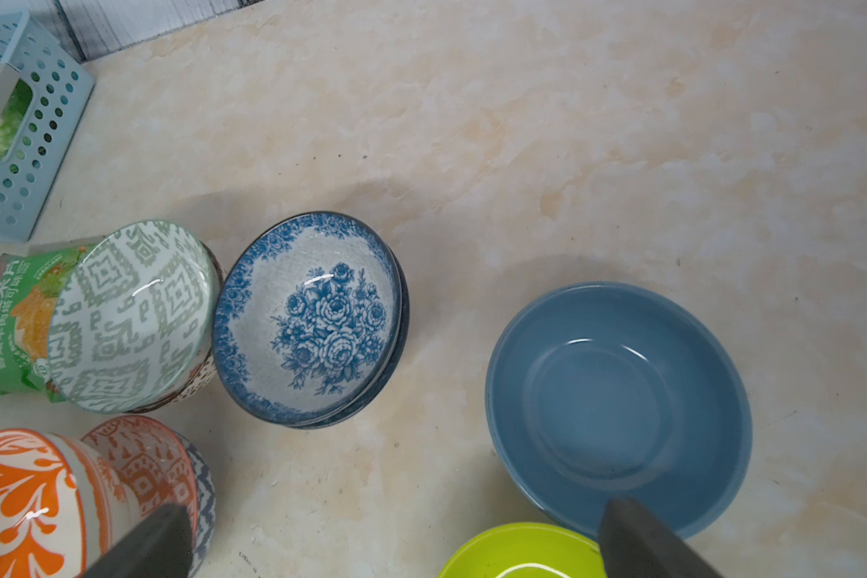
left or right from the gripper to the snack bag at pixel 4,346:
left
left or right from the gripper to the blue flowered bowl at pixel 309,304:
left
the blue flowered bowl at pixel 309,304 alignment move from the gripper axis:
5.5 cm left and 6.1 cm down
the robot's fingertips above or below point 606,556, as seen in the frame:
above
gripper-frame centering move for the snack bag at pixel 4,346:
30.1 cm left and 11.2 cm down
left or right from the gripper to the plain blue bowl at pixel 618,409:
right
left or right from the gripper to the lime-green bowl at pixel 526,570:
right
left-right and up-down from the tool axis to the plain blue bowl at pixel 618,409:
12.4 cm right and 8.3 cm down
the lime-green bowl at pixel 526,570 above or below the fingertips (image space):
below
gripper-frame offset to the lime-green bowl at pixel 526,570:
6.9 cm right, 14.0 cm down and 6.5 cm forward
